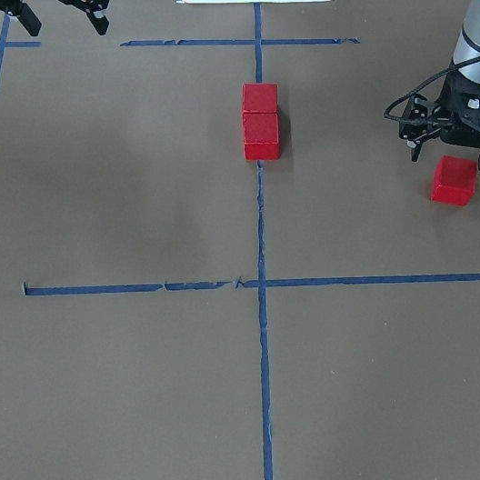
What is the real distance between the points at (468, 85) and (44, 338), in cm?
60.4
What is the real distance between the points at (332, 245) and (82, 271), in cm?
33.6
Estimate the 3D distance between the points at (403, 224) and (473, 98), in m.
0.230
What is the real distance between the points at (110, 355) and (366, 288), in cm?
34.0
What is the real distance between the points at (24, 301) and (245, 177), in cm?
33.4
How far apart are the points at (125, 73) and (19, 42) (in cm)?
17.5
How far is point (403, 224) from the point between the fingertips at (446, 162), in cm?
10.5
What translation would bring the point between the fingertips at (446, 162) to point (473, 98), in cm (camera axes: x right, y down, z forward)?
-0.3, -6.2, -14.4
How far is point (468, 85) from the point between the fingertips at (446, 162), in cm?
16.1
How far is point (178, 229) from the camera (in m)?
0.862
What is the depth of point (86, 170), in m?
0.892
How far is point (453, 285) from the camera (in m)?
0.849
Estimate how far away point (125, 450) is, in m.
0.746
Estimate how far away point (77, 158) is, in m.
0.898
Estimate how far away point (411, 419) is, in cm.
77.5
